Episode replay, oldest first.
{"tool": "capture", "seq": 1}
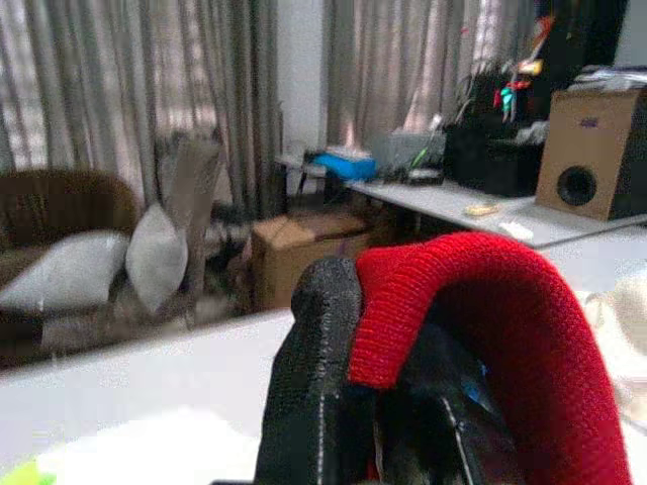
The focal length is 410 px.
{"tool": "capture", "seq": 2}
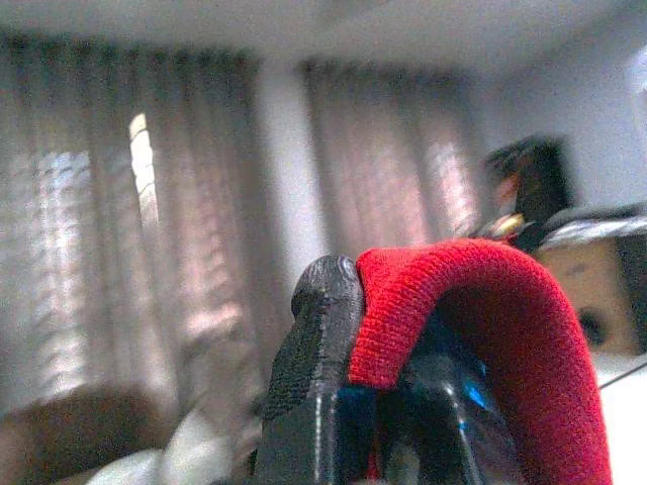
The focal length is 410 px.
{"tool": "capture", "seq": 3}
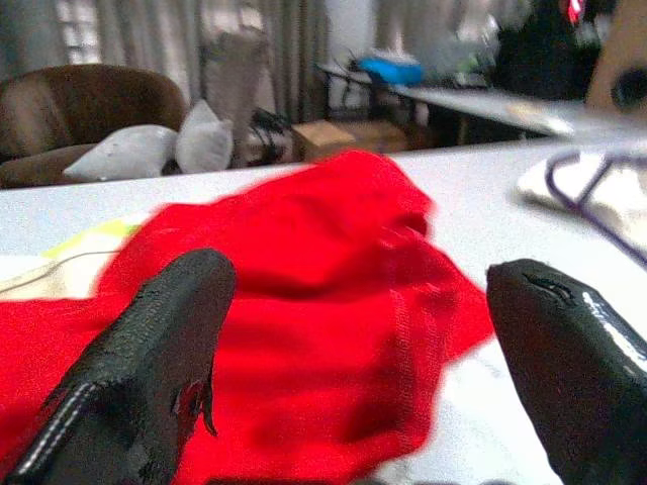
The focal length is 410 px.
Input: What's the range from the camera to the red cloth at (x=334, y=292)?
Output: Somewhere near 0.152 m.
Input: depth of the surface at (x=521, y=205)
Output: I'd estimate 0.530 m.
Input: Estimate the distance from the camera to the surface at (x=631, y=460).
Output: Maybe 0.062 m.
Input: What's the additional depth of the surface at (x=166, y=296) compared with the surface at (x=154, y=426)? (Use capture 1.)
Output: The surface at (x=166, y=296) sits 0.761 m further back.
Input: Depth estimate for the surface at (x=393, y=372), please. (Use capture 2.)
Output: That's 0.057 m.
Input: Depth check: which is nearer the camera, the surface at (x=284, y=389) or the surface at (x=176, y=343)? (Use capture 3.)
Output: Pretty sure it's the surface at (x=176, y=343).
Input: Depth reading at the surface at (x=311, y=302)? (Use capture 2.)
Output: It's about 0.068 m away.
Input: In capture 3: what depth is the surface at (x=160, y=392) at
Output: Depth: 0.065 m.
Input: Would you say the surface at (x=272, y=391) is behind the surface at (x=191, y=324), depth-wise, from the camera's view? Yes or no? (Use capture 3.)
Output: yes
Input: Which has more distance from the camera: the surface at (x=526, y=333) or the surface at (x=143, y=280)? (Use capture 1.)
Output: That's the surface at (x=143, y=280).
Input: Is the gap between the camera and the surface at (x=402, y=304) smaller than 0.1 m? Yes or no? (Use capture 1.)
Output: yes
